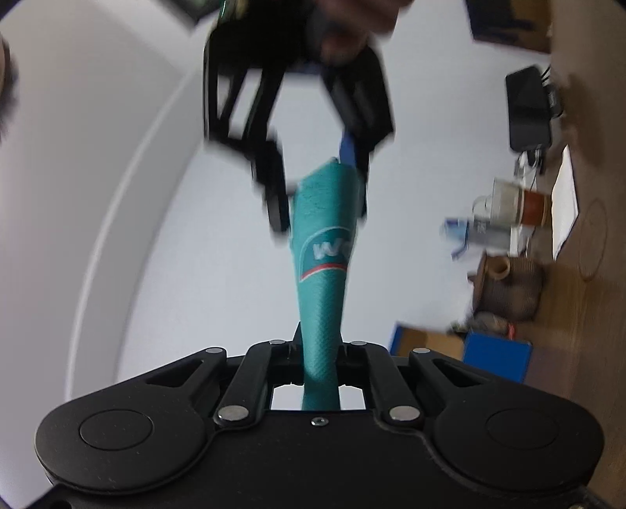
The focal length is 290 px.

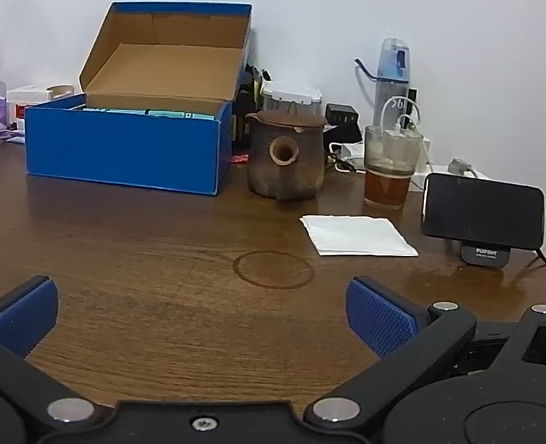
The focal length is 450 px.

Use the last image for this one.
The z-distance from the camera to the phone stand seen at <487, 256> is 45.2 cm.
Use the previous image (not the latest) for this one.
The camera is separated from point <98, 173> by 122.8 cm.
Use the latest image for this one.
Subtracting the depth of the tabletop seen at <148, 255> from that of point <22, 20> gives 43.7 cm.
